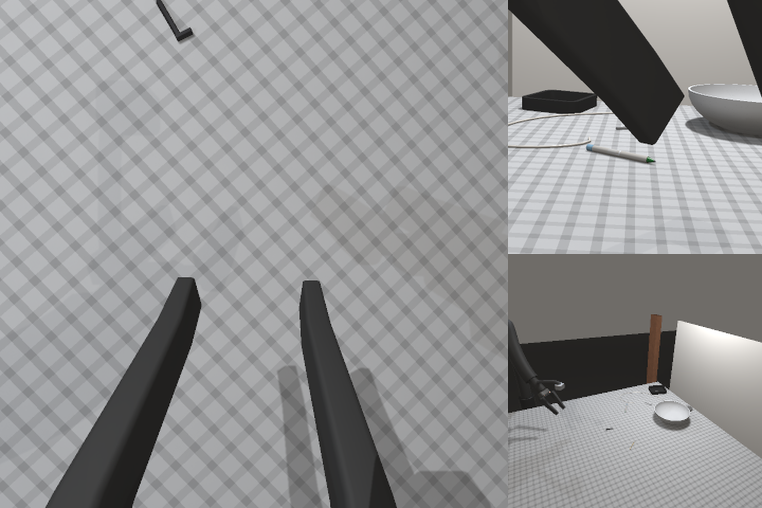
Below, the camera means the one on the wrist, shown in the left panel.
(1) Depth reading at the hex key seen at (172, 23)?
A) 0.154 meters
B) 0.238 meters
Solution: B
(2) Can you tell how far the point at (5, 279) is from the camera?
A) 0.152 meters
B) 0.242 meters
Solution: B
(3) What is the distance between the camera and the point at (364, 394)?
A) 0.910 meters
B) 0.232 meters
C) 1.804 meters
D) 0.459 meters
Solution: B
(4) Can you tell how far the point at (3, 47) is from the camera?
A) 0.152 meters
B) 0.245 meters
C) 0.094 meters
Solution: B
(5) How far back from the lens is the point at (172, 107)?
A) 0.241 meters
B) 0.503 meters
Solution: A
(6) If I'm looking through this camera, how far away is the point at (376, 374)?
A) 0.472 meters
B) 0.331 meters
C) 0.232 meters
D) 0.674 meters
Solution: C
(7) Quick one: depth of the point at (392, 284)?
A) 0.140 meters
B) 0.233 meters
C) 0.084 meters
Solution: B
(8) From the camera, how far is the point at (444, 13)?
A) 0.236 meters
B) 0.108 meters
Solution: A
